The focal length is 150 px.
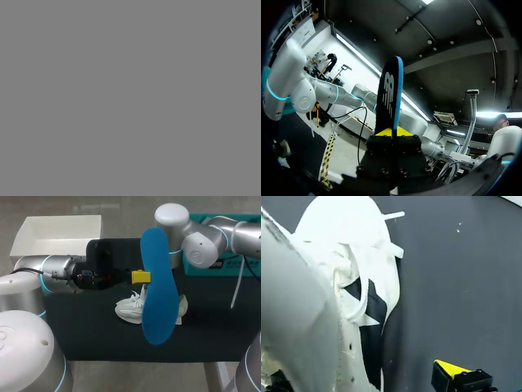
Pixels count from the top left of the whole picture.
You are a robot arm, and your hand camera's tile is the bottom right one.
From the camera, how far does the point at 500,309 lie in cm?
18.3

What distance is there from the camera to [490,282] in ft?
0.606

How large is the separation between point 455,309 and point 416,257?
0.078m

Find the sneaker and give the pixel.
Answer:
(345, 304)

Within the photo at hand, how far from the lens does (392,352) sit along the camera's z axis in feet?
0.538

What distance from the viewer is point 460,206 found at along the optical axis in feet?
0.634

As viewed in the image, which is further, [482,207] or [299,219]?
[482,207]

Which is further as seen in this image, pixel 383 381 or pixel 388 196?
pixel 388 196

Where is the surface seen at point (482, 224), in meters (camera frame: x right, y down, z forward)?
(0.148, -0.116, 0.194)

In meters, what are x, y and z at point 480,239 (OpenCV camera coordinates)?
(0.134, -0.085, 0.190)

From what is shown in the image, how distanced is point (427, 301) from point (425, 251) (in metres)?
0.061

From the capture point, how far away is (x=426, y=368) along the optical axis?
166 mm

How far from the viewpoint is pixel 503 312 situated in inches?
7.20

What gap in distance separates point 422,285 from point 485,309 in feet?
0.325

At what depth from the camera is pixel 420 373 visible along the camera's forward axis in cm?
16.5

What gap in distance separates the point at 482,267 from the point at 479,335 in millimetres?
94

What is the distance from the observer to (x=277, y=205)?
170mm

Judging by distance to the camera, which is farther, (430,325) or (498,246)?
(498,246)
